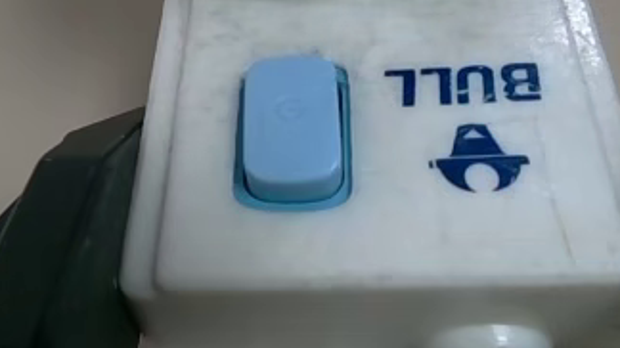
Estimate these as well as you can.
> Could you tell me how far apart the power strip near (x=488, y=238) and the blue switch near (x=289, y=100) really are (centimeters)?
roughly 2.6 cm
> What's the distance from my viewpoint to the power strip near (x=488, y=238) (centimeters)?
roughly 7.7 cm
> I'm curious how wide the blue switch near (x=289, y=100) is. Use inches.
roughly 0.4 in
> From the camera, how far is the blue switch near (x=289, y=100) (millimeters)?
roughly 85 mm
